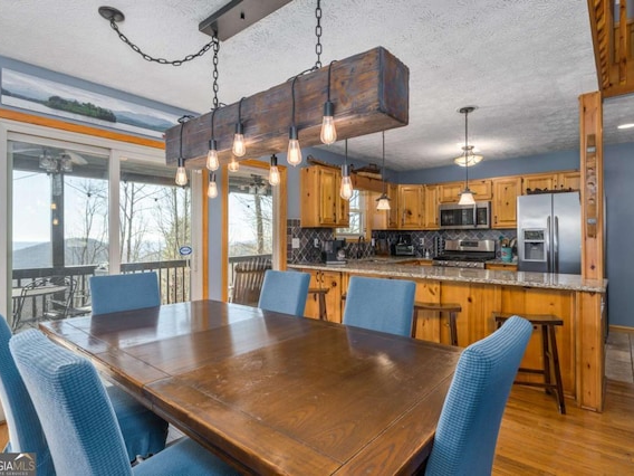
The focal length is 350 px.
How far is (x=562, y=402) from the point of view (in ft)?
8.04

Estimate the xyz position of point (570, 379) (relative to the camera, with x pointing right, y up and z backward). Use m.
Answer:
(1.95, -1.08, -2.68)

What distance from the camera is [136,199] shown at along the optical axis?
3.23 meters

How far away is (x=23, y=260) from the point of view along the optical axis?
8.69ft

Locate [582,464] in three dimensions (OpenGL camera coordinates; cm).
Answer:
(145, -123, -191)

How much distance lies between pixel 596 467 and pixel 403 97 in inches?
86.0

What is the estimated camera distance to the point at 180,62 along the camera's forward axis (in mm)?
2488

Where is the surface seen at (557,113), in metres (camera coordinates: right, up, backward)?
(2.42, 1.25, -3.52)

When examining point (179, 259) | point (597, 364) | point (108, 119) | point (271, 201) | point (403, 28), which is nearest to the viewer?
point (403, 28)

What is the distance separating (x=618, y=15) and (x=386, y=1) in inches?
115

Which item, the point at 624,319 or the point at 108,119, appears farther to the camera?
the point at 624,319

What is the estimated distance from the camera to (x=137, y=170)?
10.6 feet

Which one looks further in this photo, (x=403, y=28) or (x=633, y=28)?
(x=633, y=28)

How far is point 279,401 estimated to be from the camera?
107 centimetres

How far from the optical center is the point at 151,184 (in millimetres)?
3331

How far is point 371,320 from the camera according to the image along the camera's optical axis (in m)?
2.13

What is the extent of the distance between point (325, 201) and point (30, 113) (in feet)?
9.58

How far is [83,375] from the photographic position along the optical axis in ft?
2.33

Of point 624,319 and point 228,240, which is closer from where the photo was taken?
point 228,240

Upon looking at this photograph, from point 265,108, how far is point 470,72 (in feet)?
5.83

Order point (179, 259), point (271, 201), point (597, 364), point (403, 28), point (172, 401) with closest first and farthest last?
1. point (172, 401)
2. point (403, 28)
3. point (597, 364)
4. point (179, 259)
5. point (271, 201)

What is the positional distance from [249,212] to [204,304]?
1694 mm

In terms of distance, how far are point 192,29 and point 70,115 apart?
4.41 ft
